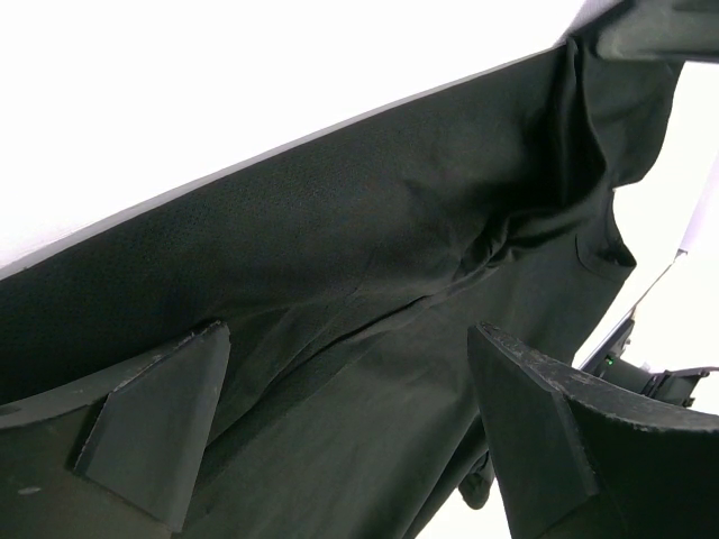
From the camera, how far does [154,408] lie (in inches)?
3.81

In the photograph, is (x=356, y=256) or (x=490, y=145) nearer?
(x=356, y=256)

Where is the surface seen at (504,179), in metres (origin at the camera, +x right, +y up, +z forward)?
(0.071, 0.048, 0.219)

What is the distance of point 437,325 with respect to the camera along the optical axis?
0.241 metres

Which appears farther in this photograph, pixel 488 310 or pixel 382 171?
pixel 488 310

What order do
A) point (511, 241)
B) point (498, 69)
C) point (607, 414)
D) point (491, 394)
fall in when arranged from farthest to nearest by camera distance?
point (511, 241) > point (498, 69) > point (491, 394) > point (607, 414)

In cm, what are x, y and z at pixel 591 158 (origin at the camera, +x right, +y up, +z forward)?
(12.7, 6.5, 24.3)

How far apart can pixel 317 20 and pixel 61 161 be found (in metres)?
0.078

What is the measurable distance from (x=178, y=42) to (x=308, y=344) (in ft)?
0.369

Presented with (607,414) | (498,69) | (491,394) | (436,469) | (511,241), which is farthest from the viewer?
(436,469)

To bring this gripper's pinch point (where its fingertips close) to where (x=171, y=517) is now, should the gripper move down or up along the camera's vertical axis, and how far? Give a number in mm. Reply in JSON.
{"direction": "down", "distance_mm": 42}

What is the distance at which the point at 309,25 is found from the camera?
0.408 feet

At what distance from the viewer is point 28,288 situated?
102mm

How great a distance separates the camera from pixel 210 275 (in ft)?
0.427

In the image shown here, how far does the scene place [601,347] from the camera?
60.1 centimetres

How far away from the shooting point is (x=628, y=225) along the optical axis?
43.6 cm

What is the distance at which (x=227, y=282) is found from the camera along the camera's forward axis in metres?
0.135

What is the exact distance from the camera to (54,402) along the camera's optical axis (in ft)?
0.252

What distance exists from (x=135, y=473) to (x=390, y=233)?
0.119m

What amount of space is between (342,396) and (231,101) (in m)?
0.141

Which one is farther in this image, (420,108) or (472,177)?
(472,177)

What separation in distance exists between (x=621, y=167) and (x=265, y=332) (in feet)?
0.939

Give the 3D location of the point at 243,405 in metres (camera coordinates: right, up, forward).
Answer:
(-0.045, -0.049, 0.165)

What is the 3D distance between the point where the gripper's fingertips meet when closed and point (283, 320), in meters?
0.024

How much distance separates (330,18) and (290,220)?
6.1 cm

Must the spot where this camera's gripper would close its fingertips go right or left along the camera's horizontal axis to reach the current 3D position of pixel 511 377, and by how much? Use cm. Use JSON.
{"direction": "right", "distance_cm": 4.1}

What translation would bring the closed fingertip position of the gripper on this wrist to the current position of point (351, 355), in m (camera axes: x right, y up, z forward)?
(0.001, -0.019, 0.048)
